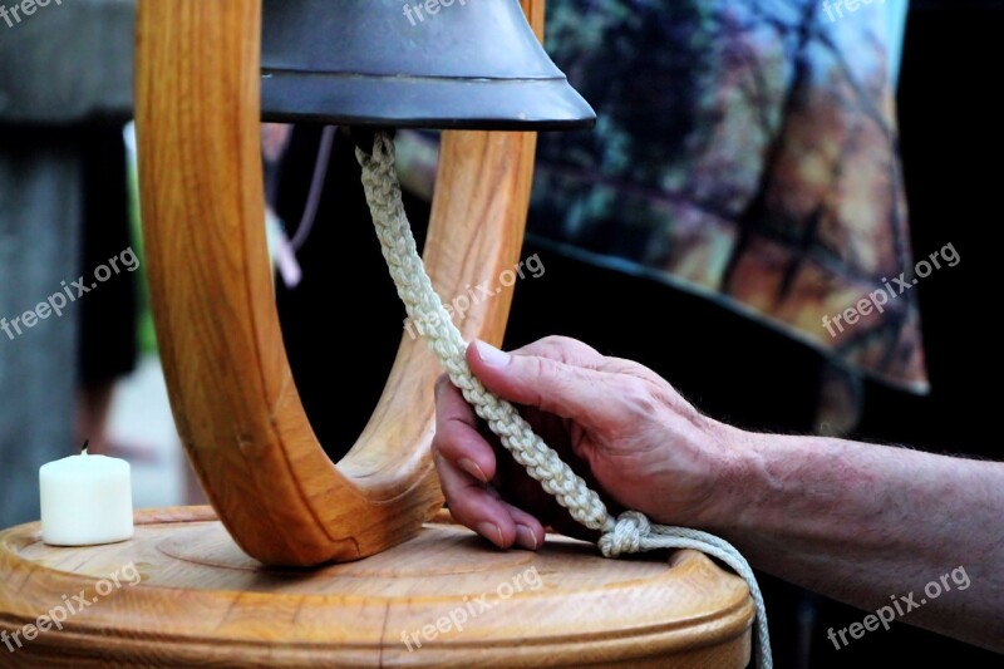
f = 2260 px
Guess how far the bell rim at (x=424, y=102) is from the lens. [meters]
1.16 m
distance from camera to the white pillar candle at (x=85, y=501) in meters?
1.25 m
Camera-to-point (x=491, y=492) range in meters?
1.26 m
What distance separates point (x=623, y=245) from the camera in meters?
1.80 m
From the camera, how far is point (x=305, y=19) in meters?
1.19 m
